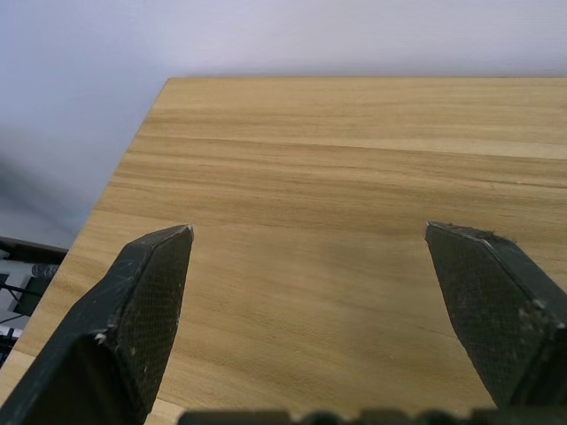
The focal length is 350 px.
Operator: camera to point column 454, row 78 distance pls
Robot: Roughly 0.212 m from the viewpoint.
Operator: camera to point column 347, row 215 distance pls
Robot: Roughly 0.178 m from the viewpoint.
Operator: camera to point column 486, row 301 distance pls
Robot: Roughly 0.074 m from the viewpoint.
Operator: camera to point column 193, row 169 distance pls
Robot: Roughly 0.231 m from the viewpoint.
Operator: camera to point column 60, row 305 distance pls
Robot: Roughly 0.196 m from the viewpoint.
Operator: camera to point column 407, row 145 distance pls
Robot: Roughly 0.193 m from the viewpoint.
